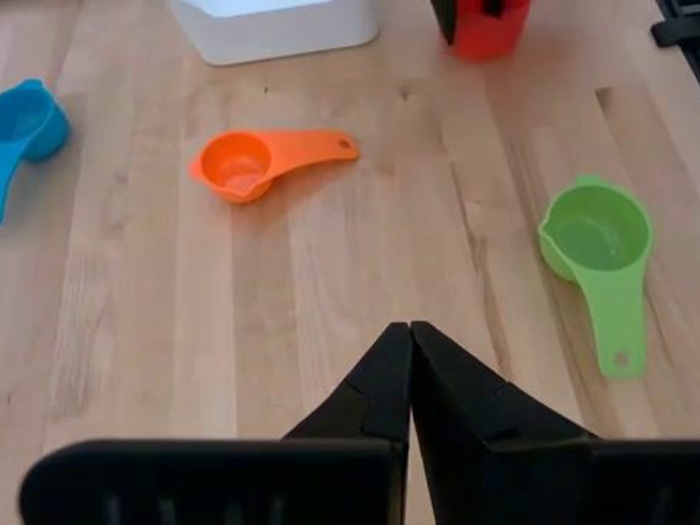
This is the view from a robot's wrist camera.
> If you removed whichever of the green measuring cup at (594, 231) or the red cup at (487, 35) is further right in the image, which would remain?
The red cup.
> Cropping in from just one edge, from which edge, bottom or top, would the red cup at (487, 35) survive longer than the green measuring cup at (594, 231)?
Bottom.
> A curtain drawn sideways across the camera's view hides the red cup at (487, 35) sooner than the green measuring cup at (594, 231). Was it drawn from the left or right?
Left.
